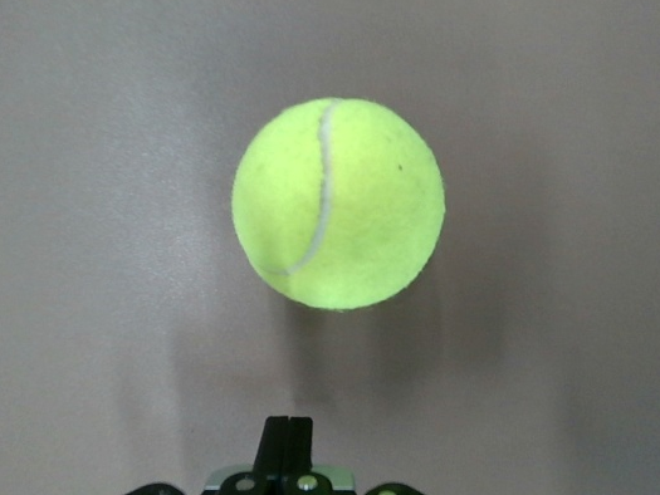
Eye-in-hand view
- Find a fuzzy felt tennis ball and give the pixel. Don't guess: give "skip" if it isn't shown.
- (337, 205)
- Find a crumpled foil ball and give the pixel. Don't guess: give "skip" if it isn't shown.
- skip
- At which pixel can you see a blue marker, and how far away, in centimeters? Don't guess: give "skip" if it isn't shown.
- skip
